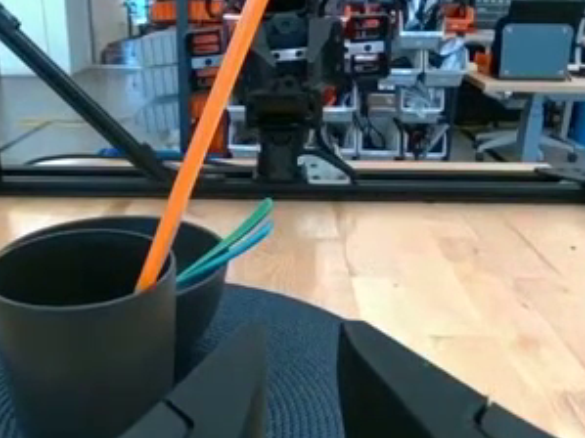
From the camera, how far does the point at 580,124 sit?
4.209 m

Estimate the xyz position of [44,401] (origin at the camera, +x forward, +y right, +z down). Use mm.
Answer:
(237, -97, 71)

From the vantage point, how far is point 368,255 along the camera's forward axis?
23.92 inches

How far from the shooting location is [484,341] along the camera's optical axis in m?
0.462

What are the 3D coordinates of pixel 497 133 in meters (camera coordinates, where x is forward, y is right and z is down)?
(4.244, 1.316, -0.545)

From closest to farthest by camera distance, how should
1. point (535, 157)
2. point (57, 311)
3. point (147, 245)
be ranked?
point (57, 311) → point (147, 245) → point (535, 157)

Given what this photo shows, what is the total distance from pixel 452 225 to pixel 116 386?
512mm

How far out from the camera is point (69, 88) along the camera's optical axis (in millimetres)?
702

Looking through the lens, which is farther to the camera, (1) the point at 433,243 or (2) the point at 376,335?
(1) the point at 433,243

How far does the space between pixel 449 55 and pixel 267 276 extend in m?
1.906

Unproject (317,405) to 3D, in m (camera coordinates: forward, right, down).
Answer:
(0.381, 0.015, 0.113)

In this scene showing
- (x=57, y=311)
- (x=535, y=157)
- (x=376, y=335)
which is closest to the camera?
(x=376, y=335)

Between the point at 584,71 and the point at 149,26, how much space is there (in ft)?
6.105

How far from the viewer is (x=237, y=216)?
2.295ft

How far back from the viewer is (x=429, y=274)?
0.568 metres

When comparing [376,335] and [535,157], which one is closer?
[376,335]

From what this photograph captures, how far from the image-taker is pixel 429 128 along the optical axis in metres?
2.364

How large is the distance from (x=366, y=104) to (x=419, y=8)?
1.198 ft

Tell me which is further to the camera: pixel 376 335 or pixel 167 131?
pixel 167 131

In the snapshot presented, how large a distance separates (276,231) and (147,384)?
41.6 centimetres

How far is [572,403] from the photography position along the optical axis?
1.298 feet

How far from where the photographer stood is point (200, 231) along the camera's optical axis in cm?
44.2

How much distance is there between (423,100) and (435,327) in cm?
192.9
